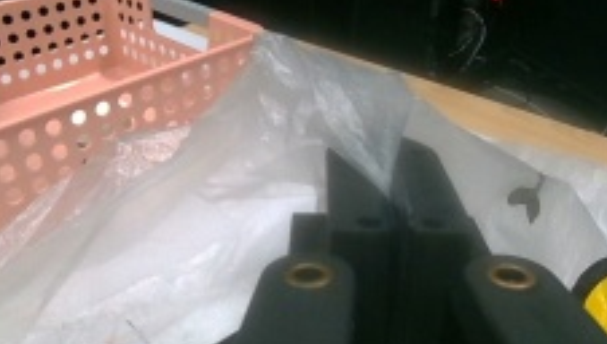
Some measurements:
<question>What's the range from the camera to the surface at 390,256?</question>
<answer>I'd say 8.3 centimeters.</answer>
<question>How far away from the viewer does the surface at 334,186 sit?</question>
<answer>It's about 9.8 centimeters away.</answer>
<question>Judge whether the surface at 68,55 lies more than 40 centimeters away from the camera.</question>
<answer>yes</answer>
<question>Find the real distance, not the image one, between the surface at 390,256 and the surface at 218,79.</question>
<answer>My estimate is 32.6 centimeters.</answer>
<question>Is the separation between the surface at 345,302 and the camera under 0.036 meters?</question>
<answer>no</answer>
